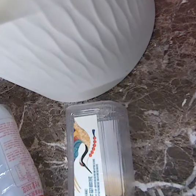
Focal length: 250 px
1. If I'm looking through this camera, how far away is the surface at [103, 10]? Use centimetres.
about 21cm
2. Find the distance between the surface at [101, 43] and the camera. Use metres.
about 0.24m
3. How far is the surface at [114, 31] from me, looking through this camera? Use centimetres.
about 24cm
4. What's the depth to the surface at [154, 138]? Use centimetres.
about 29cm
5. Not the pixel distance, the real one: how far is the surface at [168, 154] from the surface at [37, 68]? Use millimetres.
about 160mm
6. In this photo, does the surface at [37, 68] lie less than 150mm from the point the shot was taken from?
no
